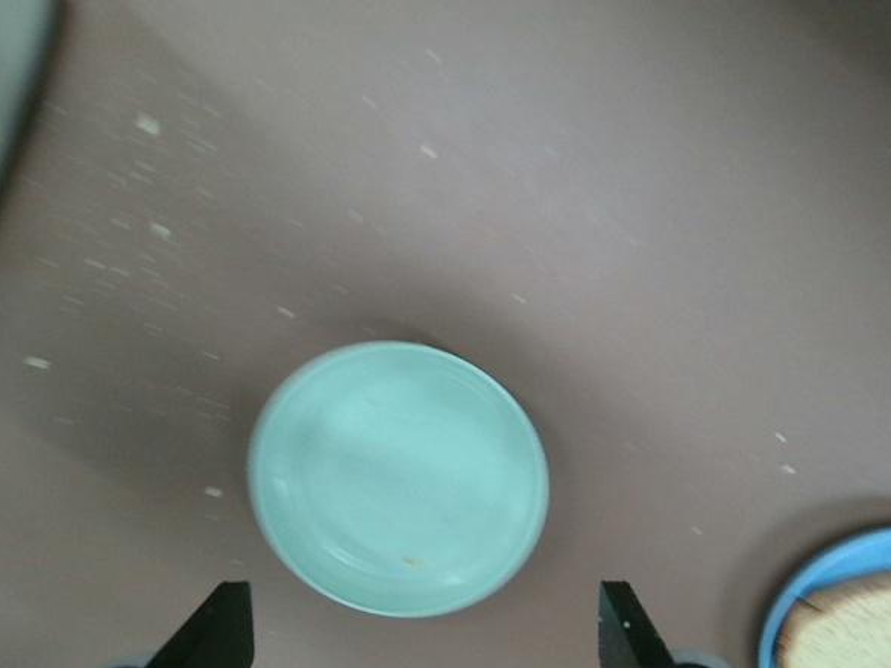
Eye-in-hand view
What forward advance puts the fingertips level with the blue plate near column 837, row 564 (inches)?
9.6 inches.

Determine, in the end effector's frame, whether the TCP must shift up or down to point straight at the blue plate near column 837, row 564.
Down.

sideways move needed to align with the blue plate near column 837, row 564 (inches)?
Right: 10.8 inches.

